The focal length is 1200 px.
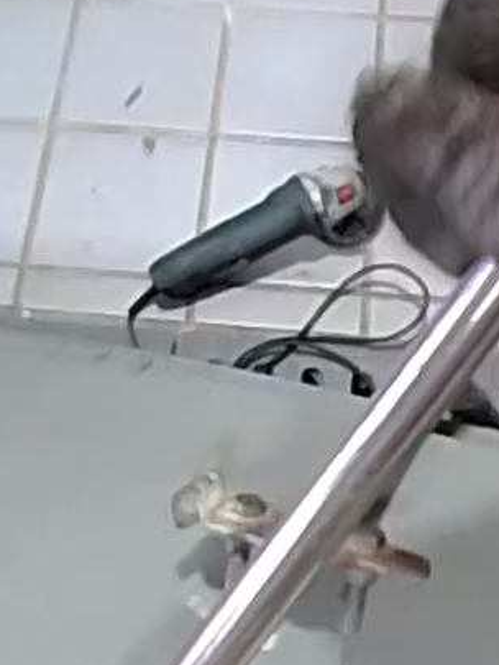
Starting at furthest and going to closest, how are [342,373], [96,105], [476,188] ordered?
1. [96,105]
2. [342,373]
3. [476,188]

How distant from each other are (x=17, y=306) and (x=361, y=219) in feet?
1.384

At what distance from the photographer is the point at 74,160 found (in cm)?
150.2

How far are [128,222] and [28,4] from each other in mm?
353

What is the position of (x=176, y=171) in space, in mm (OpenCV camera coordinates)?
(-94, -208, 1535)

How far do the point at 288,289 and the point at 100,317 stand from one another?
226 millimetres

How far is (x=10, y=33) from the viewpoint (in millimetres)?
1571

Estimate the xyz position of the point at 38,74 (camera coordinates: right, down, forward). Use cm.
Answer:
(-27.8, -34.0, 156.3)

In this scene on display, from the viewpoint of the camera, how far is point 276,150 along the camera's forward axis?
1500 millimetres

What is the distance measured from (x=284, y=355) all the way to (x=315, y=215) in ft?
0.544

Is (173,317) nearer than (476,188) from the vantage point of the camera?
No

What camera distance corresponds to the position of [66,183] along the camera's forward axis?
150.6 centimetres

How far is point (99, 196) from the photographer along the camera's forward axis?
1.503m

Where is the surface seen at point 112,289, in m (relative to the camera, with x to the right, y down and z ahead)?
(-0.163, -0.052, 1.429)

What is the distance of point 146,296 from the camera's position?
1.399 meters

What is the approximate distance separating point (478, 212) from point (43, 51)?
4.648 feet

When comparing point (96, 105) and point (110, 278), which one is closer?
point (110, 278)

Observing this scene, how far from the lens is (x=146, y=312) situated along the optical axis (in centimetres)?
140.9

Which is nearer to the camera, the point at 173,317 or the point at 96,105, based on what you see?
the point at 173,317

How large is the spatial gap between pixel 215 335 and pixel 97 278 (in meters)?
0.162

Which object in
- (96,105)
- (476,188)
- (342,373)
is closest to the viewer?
(476,188)

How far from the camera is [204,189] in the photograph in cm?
149.4

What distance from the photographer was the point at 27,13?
5.223ft
